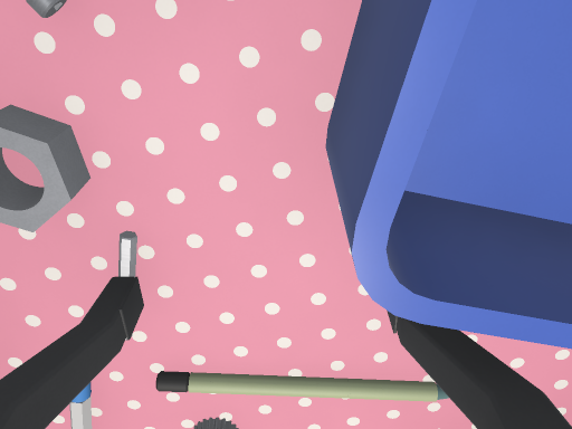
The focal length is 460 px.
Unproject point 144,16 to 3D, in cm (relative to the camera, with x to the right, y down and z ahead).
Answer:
(-4.1, -5.7, 13.2)

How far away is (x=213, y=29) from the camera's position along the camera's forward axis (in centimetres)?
13.4

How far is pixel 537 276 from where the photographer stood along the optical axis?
0.12 metres

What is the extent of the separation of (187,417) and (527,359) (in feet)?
0.51

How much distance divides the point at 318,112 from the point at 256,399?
0.14 meters

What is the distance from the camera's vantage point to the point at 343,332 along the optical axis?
0.19 m

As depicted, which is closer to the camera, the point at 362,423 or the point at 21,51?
the point at 21,51

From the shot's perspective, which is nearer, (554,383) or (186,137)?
(186,137)

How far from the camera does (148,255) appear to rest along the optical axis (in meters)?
0.17

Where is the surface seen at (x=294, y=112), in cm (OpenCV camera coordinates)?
(0.3, -3.2, 14.6)

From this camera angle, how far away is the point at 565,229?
157mm

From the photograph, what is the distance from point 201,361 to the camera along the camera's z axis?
19.8 centimetres

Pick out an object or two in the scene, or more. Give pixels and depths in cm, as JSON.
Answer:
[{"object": "nut", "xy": [51, 161], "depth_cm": 13.5}, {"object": "pen", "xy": [298, 387], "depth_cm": 19.6}]

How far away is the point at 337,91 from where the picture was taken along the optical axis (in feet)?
0.47

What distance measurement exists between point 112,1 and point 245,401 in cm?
16.9

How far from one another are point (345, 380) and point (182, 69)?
14.2 cm

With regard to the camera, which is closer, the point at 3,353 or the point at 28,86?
the point at 28,86

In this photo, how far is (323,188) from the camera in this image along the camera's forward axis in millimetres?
159
